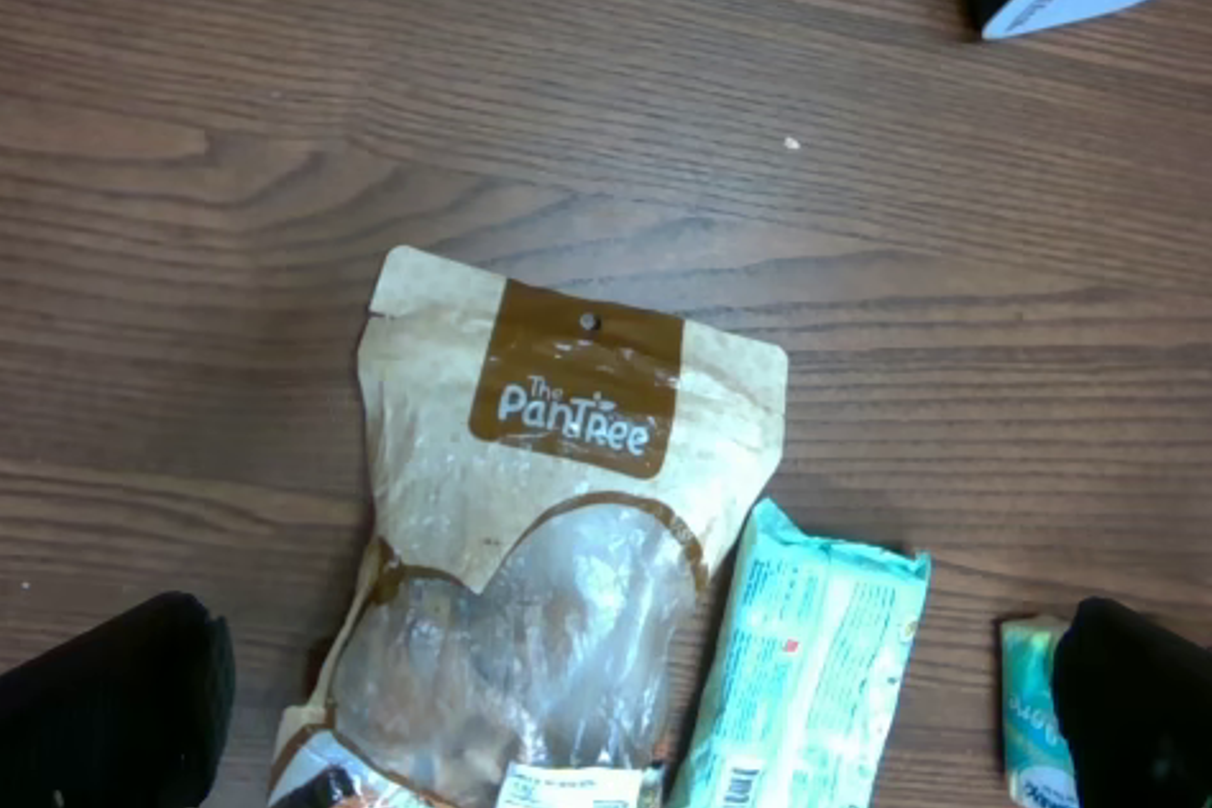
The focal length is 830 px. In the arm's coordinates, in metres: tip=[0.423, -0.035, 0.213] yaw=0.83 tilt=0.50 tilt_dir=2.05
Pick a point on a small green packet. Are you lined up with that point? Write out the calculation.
Small green packet: pixel (1036, 770)
Going straight down, the gripper lands at: (509, 458)
Error right in the image ~ 0.209 m
Error up in the image ~ -0.126 m
Image right, in the arm's axes = (cos(yaw), sin(yaw)) = (cos(0.83), sin(0.83)) = (0.675, 0.738)
Image up, in the arm's axes = (-sin(yaw), cos(yaw)) = (-0.738, 0.675)
Move = error right * image right + error up * image up = 0.209 * (0.675, 0.738) + (-0.126) * (-0.738, 0.675) = (0.234, 0.069) m
Goal = tip + move = (0.423, -0.035) + (0.234, 0.069) = (0.657, 0.034) m
Length of the move = sqrt(0.234**2 + 0.069**2) = 0.244 m
Lined up (within 0.02 m)? 0.244 >= 0.02, so no
